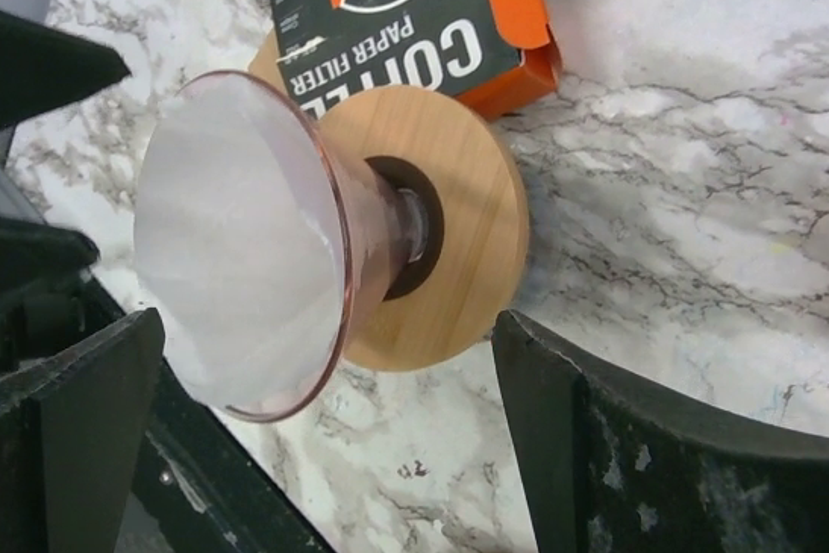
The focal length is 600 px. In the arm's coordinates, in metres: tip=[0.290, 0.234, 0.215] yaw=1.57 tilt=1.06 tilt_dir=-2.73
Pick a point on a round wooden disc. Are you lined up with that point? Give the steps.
Round wooden disc: pixel (423, 328)
Spot straight below the gripper: (358, 319)
Gap right in the picture ~ -0.024 m, after correcting for the viewing angle (in raw pixels, the point is right of the landing spot)
Gap up in the picture ~ -0.008 m
Picture right, in the arm's axes = (cos(yaw), sin(yaw)) = (cos(1.57), sin(1.57)) = (0.001, 1.000)
Picture up, in the arm's axes = (-sin(yaw), cos(yaw)) = (-1.000, 0.001)
Move = gap right * picture right + gap up * picture up = -0.024 * (0.001, 1.000) + (-0.008) * (-1.000, 0.001) = (0.008, -0.024) m
Goal = tip + move = (0.290, 0.234) + (0.008, -0.024) = (0.298, 0.210) m
Distance to move = sqrt(0.008**2 + (-0.024)**2) = 0.025 m
Lined up (within 0.02 m)? 0.025 >= 0.02, so no
